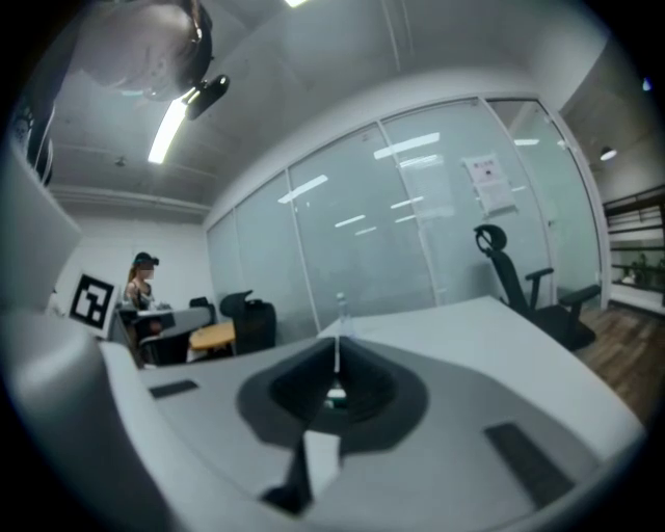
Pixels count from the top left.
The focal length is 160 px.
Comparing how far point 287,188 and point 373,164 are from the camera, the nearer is point 373,164.
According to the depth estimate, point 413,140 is 1.05 m from the camera.
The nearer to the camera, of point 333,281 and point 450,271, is point 450,271.
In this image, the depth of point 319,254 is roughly 1.45 m.
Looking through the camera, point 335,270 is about 1.38 m away.
